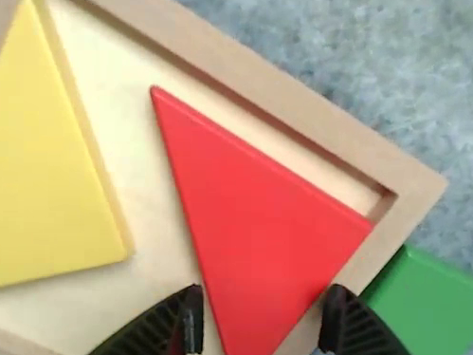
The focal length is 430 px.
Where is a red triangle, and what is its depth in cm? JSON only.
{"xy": [274, 238], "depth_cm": 11.6}
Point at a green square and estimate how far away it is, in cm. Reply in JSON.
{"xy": [436, 307], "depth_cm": 12.1}
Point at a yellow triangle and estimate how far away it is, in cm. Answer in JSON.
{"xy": [27, 213], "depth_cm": 11.1}
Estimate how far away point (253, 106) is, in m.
0.11
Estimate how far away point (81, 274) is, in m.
0.13
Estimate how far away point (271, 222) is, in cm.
11.4
